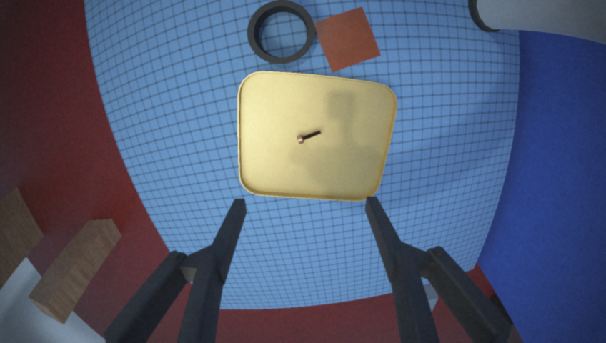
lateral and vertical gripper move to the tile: 6.8 centimeters to the right and 10.7 centimeters up
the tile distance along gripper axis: 29.1 centimeters
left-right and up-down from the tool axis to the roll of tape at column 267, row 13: 5.3 centimeters to the left and 14.5 centimeters up
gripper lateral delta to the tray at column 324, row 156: 3.6 centimeters to the right
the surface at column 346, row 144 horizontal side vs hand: right
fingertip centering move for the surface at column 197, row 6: 17.4 centimeters to the left and 17.7 centimeters up
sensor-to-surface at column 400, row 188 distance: 47.0 centimeters
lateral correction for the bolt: 0.5 centimeters to the right
